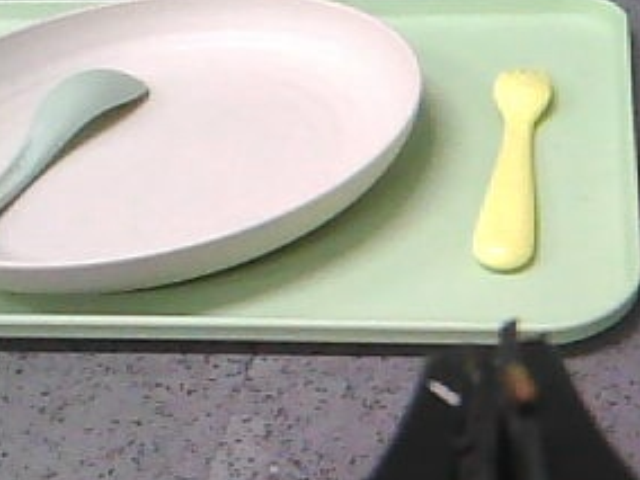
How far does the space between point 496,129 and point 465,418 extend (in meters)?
0.386

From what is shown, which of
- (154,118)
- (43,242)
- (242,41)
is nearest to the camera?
(43,242)

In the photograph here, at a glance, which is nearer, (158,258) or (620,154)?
(158,258)

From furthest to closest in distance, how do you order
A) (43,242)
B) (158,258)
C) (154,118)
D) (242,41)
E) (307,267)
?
1. (242,41)
2. (154,118)
3. (43,242)
4. (307,267)
5. (158,258)

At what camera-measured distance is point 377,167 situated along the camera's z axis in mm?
415

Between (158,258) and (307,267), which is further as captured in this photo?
(307,267)

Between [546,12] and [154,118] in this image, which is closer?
[154,118]

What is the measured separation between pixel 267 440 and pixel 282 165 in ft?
0.485

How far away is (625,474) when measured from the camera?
3.42 inches

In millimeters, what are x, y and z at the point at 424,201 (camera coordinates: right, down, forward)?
(41, -15, 435)

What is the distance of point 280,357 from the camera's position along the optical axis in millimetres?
378

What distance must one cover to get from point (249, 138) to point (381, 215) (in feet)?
0.277

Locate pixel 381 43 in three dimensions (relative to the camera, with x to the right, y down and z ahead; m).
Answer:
(0.027, -0.088, 0.498)

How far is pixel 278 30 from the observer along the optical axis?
545 millimetres

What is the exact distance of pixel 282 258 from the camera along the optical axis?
0.417m

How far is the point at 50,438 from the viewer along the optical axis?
0.364 metres

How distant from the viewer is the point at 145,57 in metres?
0.551

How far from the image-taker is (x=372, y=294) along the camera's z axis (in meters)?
0.393

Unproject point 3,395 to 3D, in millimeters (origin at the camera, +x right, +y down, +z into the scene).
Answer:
(-100, 49, 384)

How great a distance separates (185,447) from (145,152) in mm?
172

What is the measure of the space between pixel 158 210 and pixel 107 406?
3.99 inches

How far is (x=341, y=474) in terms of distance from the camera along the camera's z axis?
33.3cm

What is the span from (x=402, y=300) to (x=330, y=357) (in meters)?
0.033
